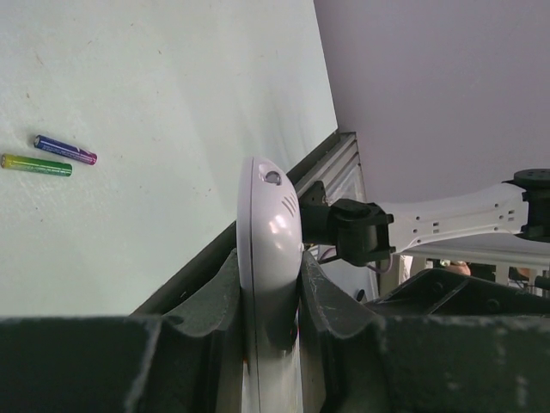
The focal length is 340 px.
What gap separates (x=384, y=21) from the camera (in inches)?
24.58

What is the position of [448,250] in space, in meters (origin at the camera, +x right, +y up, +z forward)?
(0.395, -0.097, 0.775)

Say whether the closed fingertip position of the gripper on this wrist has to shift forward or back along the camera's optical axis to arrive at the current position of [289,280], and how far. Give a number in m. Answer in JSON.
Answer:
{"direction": "back", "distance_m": 0.048}

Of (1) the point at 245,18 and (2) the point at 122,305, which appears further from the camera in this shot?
(1) the point at 245,18

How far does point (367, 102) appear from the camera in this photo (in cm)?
71.6

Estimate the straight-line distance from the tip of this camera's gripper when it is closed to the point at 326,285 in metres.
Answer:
0.047

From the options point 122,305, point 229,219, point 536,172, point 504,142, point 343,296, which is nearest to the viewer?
point 343,296

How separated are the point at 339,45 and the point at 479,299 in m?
0.631

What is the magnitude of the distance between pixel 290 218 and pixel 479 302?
0.144 metres

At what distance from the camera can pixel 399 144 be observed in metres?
0.729

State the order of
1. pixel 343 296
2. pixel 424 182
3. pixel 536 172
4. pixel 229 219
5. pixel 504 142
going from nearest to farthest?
1. pixel 343 296
2. pixel 229 219
3. pixel 536 172
4. pixel 504 142
5. pixel 424 182

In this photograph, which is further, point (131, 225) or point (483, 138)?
point (483, 138)

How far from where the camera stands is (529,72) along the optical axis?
55.8 centimetres

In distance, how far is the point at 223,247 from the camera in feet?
1.391

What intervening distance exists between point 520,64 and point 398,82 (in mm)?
199

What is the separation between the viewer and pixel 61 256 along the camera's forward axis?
0.262 metres

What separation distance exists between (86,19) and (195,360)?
322mm

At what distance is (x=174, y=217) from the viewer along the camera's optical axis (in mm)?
355

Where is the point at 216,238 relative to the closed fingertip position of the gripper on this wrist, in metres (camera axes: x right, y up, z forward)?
(-0.073, -0.019, 0.263)

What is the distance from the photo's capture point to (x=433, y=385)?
32 millimetres

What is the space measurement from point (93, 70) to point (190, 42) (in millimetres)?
124

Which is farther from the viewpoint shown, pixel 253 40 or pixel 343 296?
pixel 253 40

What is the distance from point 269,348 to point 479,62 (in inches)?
26.42

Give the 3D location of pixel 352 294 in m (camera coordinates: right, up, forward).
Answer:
(0.172, -0.197, 0.774)

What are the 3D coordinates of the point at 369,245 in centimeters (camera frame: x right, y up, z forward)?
(12.6, -5.0, 45.9)

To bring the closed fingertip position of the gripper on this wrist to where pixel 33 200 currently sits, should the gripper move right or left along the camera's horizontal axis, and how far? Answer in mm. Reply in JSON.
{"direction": "left", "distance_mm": 178}

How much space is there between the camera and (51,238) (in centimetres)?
25.6
